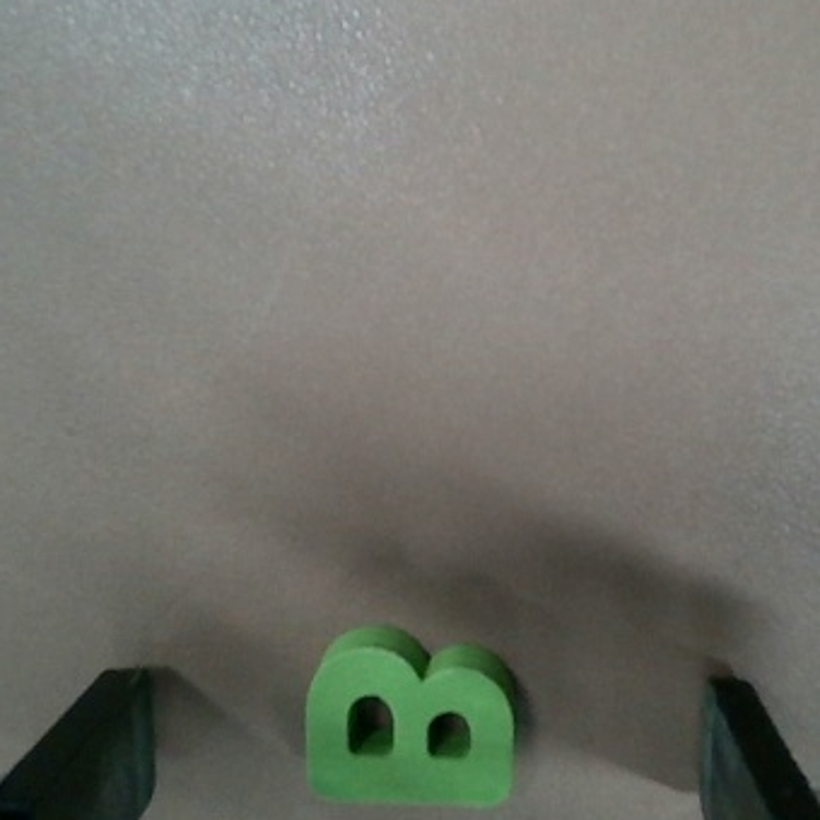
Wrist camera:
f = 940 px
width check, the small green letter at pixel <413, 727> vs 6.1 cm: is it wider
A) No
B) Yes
A)
